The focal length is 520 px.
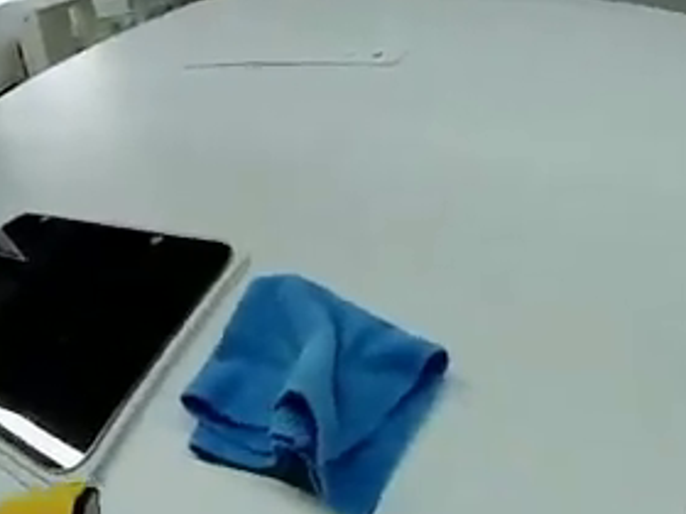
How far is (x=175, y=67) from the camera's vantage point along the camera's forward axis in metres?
0.67

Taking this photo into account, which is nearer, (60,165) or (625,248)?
(625,248)

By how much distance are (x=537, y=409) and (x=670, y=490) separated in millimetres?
63

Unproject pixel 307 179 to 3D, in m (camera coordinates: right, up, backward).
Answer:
(-0.024, 0.052, -0.347)

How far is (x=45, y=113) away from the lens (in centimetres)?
60.8

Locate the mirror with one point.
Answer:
(60,331)

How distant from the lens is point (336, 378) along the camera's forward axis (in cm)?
19.5

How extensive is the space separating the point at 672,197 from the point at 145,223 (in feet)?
1.17

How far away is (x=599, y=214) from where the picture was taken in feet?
0.94

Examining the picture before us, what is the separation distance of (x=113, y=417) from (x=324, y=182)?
20.6cm

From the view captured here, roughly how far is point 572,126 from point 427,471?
12.98 inches

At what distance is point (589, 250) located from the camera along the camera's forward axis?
26.0 cm

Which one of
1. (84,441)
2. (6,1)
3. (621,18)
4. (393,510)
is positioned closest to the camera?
(393,510)

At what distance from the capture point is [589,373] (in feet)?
0.64

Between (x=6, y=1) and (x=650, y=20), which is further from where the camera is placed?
(x=6, y=1)

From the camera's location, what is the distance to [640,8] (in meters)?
0.87

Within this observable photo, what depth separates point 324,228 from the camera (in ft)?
0.97

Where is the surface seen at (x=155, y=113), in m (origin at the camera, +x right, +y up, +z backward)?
(-0.201, 0.153, -0.510)
